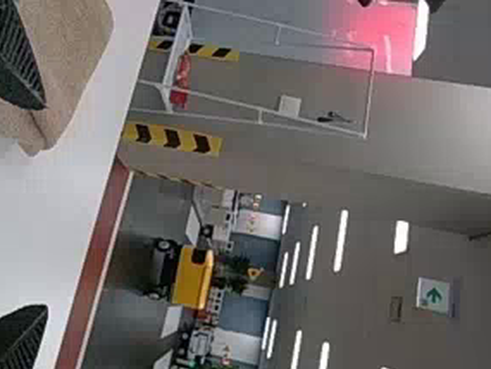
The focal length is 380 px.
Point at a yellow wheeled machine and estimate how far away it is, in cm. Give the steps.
Position in the image: (181, 262)
Opposite edges: (173, 302), (186, 245)
Size in the image = sqrt((186 - 173)**2 + (302 - 245)**2) = 58 px
Real size ~ 69.8 cm
Distance = focal length * real size / size in the image = 380 * 69.8 / 58 = 457.3 cm
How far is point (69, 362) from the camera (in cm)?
266.4
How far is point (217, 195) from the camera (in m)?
7.034
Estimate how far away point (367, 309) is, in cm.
455.5
